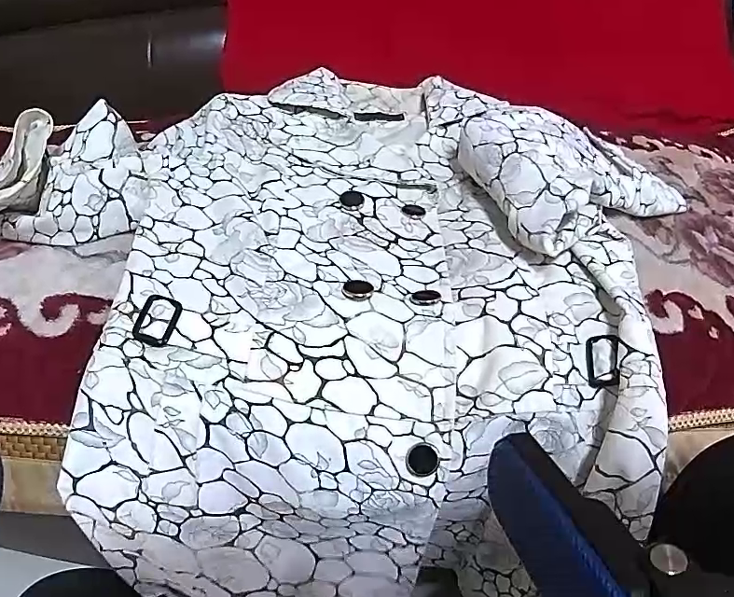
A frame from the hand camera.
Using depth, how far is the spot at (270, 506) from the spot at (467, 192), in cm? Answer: Roughly 34.4 centimeters.
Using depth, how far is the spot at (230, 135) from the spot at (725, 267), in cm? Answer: Roughly 55.2 centimeters.
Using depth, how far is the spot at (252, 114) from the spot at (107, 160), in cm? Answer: Roughly 18.8 centimeters.
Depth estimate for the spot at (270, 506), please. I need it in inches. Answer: Estimated at 15.3 inches.
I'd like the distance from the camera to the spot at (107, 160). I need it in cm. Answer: Its depth is about 49.9 centimeters.
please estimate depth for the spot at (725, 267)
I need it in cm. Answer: Maybe 51.9 centimeters.
